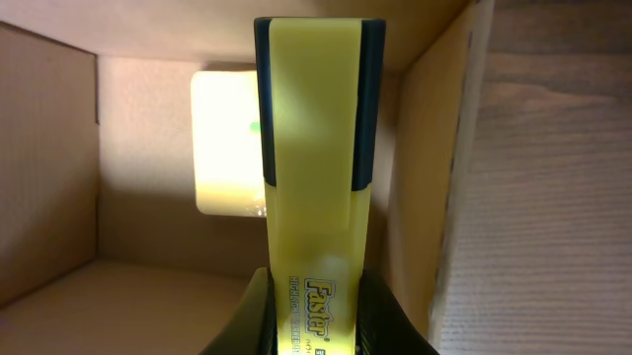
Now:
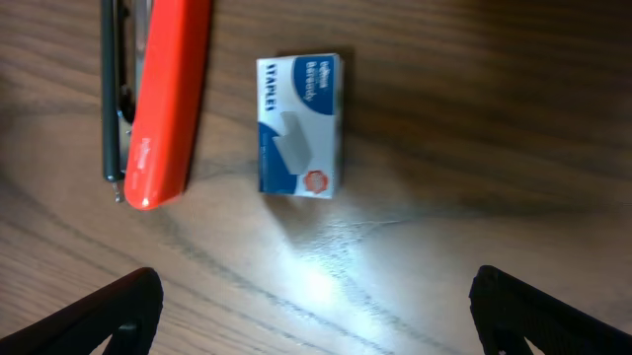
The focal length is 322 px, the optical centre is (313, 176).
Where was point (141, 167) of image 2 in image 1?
out of view
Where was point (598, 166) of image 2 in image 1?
out of view
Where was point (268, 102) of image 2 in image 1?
out of view
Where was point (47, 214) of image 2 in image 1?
out of view
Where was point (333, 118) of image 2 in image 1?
out of view
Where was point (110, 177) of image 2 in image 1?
out of view
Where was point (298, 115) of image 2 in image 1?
out of view
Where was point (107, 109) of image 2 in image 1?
out of view
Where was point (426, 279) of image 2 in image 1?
out of view
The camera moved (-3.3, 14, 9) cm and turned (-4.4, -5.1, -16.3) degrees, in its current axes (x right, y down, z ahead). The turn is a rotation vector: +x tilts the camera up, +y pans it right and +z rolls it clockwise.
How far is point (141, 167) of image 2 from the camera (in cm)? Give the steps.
In image 1: out of view, so can't triangulate
Depth by eye ~ 12.7 cm
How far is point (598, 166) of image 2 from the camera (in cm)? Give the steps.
In image 1: out of view, so can't triangulate
Depth by eye ~ 10.9 cm
